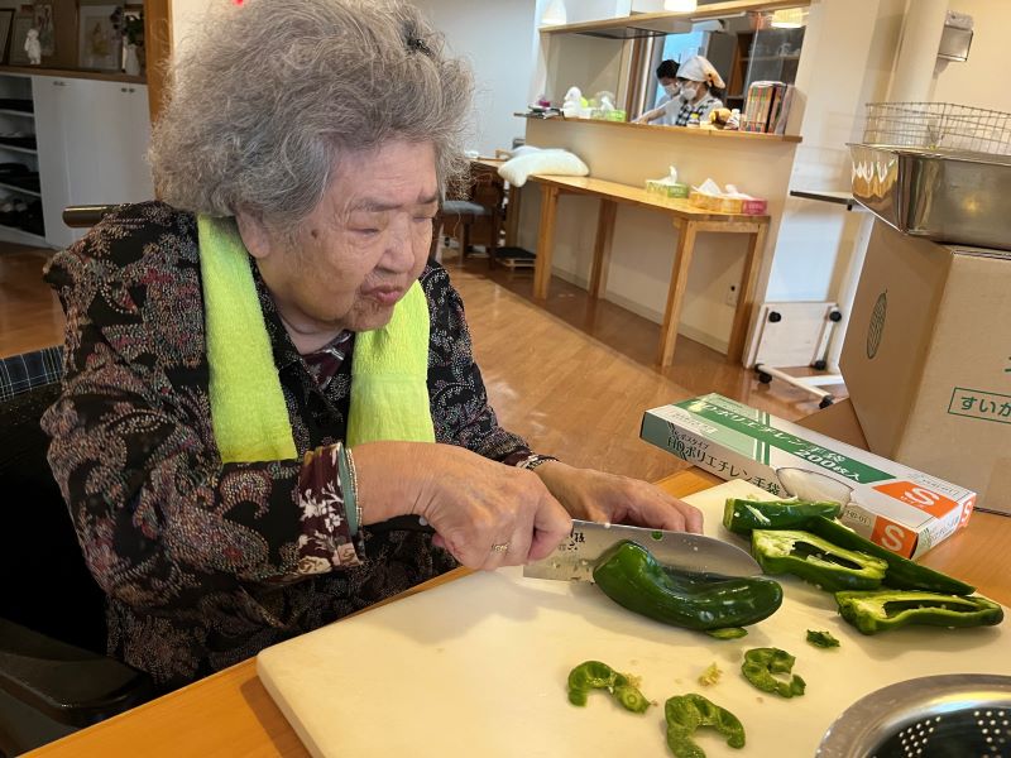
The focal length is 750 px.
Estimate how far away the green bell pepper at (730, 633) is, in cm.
70.6
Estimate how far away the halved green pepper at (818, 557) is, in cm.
80.1
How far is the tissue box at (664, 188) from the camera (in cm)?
419.5
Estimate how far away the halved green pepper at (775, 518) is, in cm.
86.9
